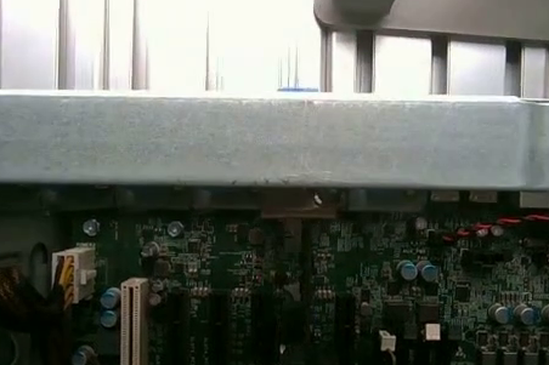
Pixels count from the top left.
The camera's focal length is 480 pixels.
- If this photo were printed as a transparency, would the white slot connector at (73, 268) appear on the right or left when viewed face-up?
- left
- Would pulling the white slot connector to the right bring it closer to the centre of the photo?
- yes
- After mirroring the image top-to-bottom, is the motherboard at (497, 308) on the right or left side?
- right
